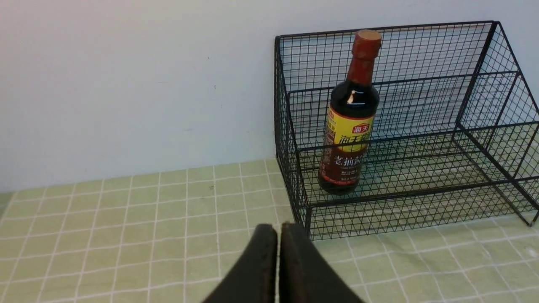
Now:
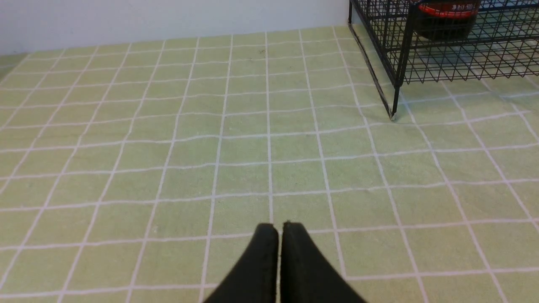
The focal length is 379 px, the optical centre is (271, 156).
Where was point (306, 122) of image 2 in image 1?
hidden
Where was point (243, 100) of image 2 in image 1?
[199, 242]
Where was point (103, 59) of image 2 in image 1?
[81, 200]
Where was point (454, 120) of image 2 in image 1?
[346, 257]
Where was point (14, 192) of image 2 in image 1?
out of view
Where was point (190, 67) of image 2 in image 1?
[156, 208]
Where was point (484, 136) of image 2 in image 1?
[364, 273]
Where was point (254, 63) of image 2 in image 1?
[205, 201]
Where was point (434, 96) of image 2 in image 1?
[334, 234]
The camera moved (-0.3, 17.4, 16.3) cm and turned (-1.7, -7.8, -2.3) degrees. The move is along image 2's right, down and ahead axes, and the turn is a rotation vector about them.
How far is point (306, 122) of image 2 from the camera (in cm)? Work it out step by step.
Same point in image 1: hidden, so can't triangulate
Depth by eye: about 39.0 cm
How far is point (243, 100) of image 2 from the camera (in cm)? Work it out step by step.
Same point in image 1: (199, 242)
Lens distortion: small
Corrected for the turn = (199, 242) rotated by (1.7, 7.8, 2.3) degrees = (249, 227)
Disparity in y = 227 - 100 = 127 px
Pixels from centre = 227 - 156 = 71 px
Depth = (focal length * move down - pixels from centre * move ahead) / disparity = (379 * 17.4 - 71 * 16.3) / 127 = (6594.6 - 1157.3) / 127 = 5437.3 / 127 = 42.8 cm
